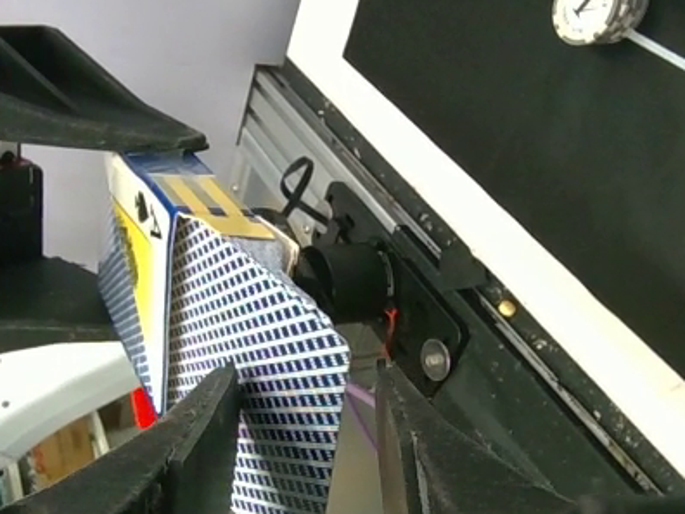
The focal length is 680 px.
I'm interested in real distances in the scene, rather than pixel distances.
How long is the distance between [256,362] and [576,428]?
309 millimetres

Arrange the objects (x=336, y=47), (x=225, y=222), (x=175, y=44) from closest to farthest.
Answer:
(x=225, y=222) → (x=336, y=47) → (x=175, y=44)

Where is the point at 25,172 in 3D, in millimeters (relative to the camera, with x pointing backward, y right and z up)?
(-242, -113, 30)

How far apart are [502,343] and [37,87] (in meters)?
0.32

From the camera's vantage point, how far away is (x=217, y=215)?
0.539ft

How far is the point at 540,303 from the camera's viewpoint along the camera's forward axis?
0.41 metres

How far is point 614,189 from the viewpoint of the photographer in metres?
0.36

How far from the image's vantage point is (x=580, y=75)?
1.247 ft

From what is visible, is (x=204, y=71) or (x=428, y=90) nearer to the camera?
(x=428, y=90)

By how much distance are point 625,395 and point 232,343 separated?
0.28m

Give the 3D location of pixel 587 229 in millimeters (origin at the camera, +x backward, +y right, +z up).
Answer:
(-381, 136, 15)

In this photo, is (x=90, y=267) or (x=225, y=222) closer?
(x=225, y=222)

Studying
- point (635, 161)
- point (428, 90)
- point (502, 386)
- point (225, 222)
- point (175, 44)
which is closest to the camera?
point (225, 222)

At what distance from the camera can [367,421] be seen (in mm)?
566

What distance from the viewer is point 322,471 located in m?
0.13

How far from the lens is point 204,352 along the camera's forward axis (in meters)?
0.16

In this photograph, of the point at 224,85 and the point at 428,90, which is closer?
the point at 428,90

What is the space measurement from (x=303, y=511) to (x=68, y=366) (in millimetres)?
353

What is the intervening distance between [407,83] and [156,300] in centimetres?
36.8

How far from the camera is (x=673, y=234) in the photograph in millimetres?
337

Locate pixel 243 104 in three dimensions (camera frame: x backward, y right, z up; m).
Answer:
(-0.734, -0.107, 0.162)

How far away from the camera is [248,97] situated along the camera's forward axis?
731mm

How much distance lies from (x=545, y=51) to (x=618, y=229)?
114 millimetres
